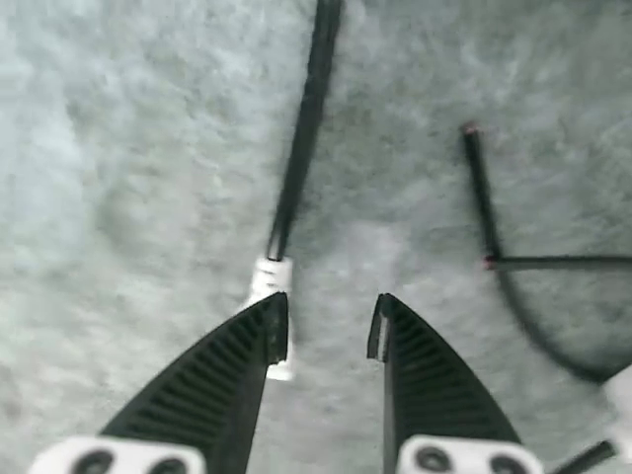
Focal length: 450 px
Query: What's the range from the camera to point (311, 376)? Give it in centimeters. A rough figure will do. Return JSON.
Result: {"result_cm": 16}
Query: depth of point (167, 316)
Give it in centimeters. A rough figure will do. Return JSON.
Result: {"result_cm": 15}
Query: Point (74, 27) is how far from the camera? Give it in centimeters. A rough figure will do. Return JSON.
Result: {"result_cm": 11}
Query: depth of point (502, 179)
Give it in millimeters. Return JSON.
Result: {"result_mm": 122}
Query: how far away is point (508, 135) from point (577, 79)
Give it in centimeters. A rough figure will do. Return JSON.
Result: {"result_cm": 2}
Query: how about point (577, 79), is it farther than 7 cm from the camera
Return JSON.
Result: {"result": true}
